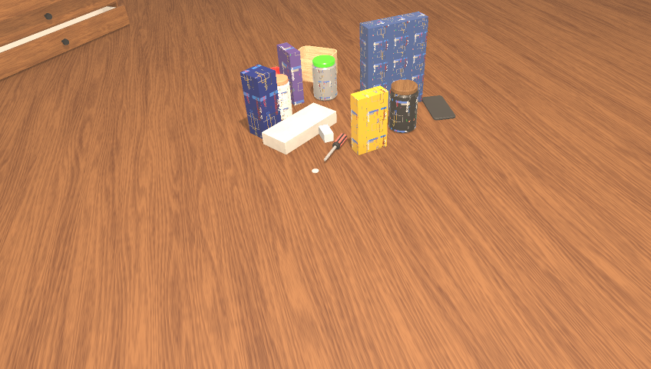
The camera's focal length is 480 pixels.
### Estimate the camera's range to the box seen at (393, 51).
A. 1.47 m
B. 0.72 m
A.

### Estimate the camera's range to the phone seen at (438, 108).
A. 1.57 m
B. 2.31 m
A.

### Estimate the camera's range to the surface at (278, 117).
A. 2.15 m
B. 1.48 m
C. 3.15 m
B.

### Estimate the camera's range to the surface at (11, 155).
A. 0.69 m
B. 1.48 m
B.

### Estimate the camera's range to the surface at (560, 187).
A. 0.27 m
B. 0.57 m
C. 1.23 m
C.

